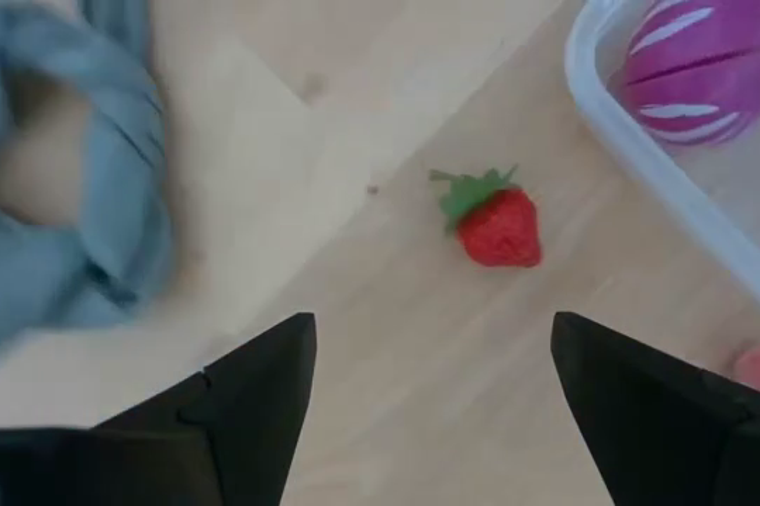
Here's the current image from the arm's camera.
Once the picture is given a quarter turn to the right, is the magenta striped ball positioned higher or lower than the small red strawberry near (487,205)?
lower

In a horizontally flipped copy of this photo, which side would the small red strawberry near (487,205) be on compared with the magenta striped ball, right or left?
right

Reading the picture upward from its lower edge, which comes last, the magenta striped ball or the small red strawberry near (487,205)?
the magenta striped ball

